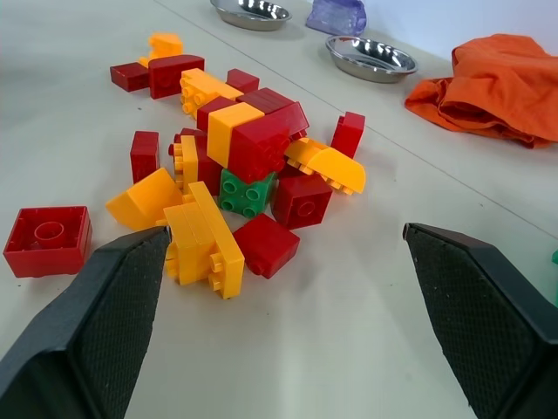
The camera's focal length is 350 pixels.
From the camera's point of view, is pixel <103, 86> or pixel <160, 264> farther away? pixel <103, 86>
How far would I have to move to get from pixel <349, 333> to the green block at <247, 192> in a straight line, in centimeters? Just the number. 9.7
